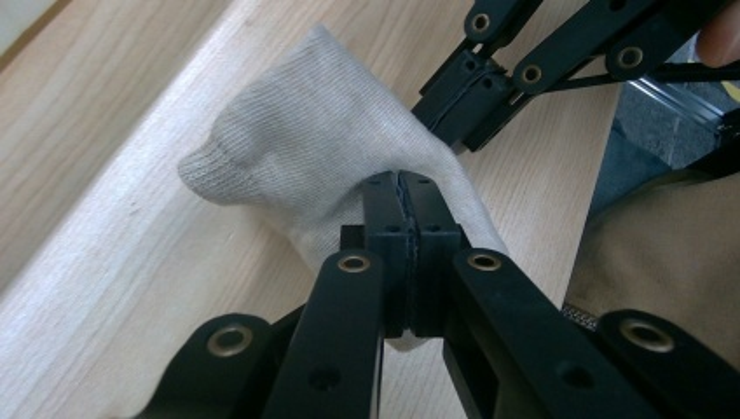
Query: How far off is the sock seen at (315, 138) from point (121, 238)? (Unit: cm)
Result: ~7.9 centimetres
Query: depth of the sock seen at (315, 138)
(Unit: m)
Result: ~0.084 metres
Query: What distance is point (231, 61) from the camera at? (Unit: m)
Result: ~0.142 metres
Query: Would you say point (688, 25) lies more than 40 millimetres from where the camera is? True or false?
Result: true
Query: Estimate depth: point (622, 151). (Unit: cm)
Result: ~25.5 centimetres
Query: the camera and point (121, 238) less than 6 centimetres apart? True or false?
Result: false
